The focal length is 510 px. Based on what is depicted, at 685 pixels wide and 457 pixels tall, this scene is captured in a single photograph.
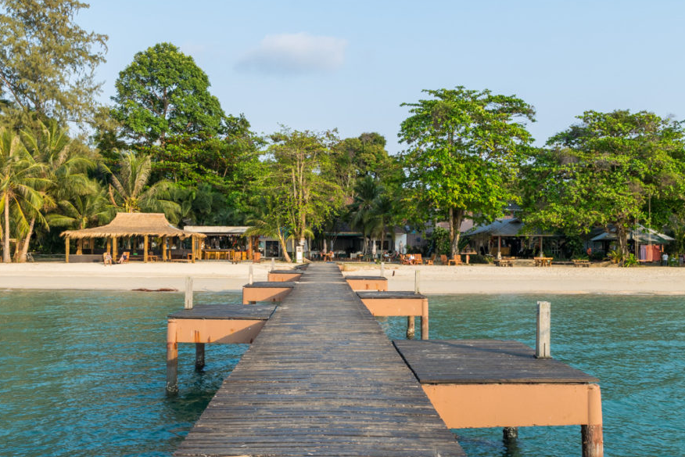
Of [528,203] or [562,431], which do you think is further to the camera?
[528,203]

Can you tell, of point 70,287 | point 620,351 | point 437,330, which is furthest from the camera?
point 70,287

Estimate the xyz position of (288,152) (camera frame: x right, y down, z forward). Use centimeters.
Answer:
(-339, -468, 3176)

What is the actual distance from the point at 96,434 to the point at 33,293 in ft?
52.0

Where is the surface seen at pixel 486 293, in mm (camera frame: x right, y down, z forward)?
(5574, 2499, 20224)

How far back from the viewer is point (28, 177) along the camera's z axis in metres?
30.2

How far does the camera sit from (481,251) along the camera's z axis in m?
43.4

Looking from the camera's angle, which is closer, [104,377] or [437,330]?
[104,377]

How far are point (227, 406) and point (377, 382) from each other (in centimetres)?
135

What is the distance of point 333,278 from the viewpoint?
14.8 meters

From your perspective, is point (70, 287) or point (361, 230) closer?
point (70, 287)

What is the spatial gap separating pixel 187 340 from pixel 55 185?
30.5 meters

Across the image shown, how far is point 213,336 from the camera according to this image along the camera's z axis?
23.8ft

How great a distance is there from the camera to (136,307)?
15562 mm

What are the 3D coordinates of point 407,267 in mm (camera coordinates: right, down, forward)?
(3684, 2196, 29413)

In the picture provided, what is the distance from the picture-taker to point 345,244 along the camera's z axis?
45.1 m

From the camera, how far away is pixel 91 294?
61.2 feet

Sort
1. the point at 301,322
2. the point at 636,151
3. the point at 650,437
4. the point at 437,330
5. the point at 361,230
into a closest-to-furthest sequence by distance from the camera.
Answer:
the point at 650,437 < the point at 301,322 < the point at 437,330 < the point at 636,151 < the point at 361,230

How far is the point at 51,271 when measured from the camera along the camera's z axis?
2534 centimetres

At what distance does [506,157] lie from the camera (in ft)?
109

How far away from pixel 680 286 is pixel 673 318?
956cm

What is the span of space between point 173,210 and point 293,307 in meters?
31.5

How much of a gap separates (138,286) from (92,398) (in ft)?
48.7
